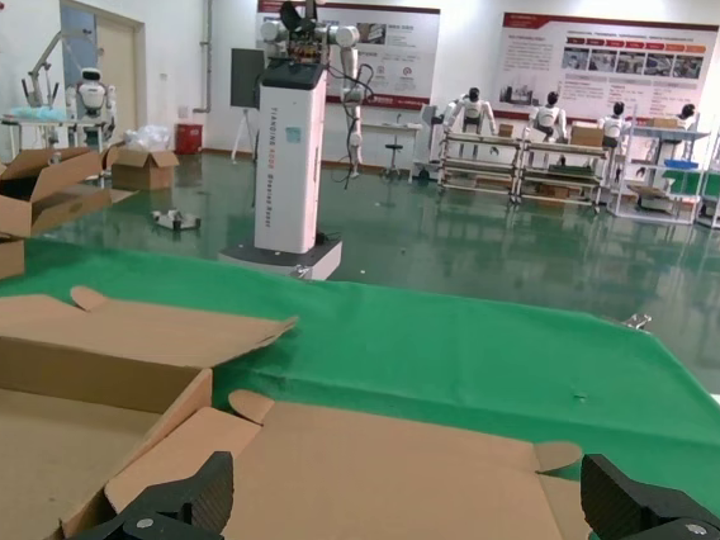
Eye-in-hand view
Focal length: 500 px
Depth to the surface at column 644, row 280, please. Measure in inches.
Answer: About 148.4 inches.
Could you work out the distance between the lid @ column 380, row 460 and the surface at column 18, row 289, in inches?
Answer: About 22.7 inches.
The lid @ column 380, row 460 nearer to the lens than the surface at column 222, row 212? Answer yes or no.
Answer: Yes.
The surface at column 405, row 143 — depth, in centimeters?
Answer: About 674.8 centimeters.
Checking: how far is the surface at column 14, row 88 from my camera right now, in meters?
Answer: About 4.863 meters.
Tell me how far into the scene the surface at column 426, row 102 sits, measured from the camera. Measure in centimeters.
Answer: About 655.1 centimeters.
